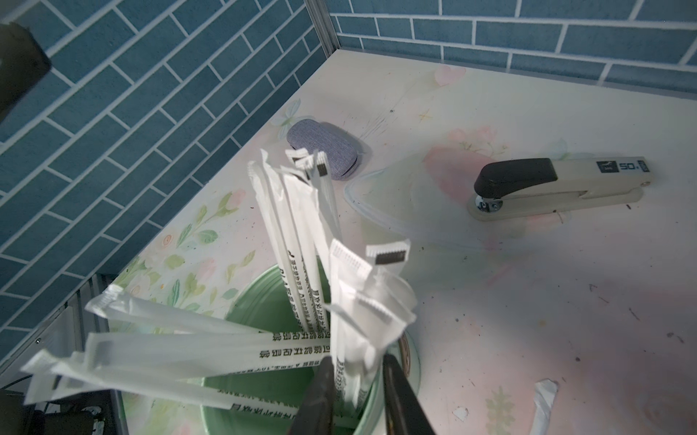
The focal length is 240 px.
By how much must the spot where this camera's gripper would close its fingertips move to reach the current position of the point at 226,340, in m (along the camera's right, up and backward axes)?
(-0.072, -0.010, -0.043)

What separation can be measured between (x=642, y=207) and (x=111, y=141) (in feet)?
2.457

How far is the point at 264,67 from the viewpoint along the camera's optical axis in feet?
1.823

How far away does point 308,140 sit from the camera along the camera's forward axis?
1.337ft

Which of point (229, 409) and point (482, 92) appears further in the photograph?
point (482, 92)

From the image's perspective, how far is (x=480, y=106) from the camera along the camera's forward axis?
36.5 cm

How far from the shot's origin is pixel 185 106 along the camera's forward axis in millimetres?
486

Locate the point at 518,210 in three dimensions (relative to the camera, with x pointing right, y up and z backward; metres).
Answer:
(0.185, 0.016, -0.271)

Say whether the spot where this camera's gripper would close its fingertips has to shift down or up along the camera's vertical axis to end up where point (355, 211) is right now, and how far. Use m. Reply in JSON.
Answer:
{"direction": "up", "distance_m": 0.070}

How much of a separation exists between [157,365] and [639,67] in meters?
0.542

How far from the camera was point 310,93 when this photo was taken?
0.542m

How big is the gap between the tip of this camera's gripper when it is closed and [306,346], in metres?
0.085

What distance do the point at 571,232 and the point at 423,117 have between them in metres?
0.248

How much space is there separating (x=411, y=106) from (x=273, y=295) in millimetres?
371

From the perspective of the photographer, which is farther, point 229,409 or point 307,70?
point 307,70

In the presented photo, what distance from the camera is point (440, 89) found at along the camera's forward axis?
409 mm

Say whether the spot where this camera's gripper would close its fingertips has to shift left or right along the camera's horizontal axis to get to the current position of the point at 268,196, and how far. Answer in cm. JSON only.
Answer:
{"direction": "left", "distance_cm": 4.1}

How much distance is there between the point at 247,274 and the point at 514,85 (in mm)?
478

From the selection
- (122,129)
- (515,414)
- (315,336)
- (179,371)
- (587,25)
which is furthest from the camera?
(122,129)

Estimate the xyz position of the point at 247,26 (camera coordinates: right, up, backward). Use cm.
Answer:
(-21.5, 38.3, -50.2)

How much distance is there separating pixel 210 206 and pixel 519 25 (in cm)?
58.6

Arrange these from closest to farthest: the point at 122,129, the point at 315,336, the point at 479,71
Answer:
the point at 315,336, the point at 479,71, the point at 122,129

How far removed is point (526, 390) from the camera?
207 millimetres

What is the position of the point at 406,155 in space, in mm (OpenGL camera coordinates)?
(82, 98, -370)

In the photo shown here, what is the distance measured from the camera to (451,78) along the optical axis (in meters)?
0.414

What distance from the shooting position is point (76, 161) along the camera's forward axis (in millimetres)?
416

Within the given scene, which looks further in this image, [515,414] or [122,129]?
[122,129]
